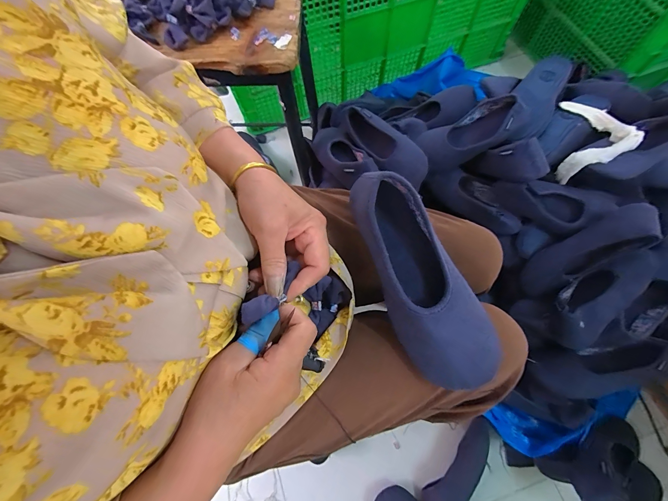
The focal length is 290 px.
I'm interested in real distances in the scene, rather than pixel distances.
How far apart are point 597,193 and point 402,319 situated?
0.598m

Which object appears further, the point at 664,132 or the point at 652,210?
the point at 664,132

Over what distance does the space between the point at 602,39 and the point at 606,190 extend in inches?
26.59

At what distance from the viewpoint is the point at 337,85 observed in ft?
3.292

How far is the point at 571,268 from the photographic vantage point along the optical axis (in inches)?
23.44

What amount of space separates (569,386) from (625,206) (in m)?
0.365

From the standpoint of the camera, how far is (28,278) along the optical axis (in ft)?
0.424

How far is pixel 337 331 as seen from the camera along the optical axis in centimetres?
32.7

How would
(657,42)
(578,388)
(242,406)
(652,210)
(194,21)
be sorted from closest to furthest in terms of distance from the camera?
(242,406) < (194,21) < (652,210) < (578,388) < (657,42)

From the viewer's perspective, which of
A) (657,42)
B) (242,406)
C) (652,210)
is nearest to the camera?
(242,406)

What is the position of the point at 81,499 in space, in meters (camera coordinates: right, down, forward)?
(-0.127, 0.125, 0.144)

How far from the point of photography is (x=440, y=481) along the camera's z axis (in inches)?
26.40

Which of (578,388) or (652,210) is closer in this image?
(652,210)

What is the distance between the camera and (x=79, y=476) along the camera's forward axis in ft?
0.445

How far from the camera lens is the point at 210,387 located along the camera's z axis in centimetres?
20.6

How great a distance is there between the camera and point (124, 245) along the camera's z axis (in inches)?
5.86

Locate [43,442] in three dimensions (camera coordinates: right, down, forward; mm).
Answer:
(-119, 78, 117)

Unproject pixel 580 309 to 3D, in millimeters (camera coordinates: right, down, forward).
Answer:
(463, 112, 540)

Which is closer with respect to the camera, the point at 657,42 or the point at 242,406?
the point at 242,406

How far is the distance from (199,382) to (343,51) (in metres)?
0.993

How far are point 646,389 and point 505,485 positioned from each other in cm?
42.3

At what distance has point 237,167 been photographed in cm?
27.0
